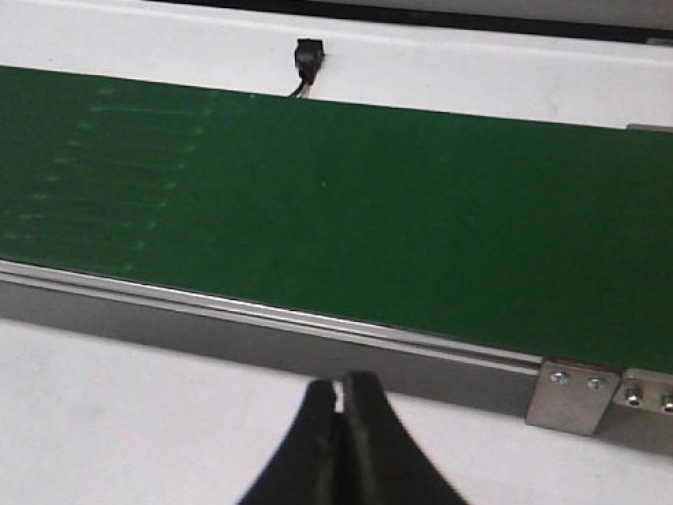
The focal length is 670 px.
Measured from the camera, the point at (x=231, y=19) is 58.3 centimetres away.
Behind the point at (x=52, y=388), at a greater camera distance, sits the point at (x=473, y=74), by 12.0 centimetres.
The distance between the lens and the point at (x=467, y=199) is 35.0 centimetres.
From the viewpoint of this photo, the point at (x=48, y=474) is 36.0 centimetres away.
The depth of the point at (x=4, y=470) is 36.4 centimetres.
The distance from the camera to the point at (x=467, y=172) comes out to 36.1 centimetres.
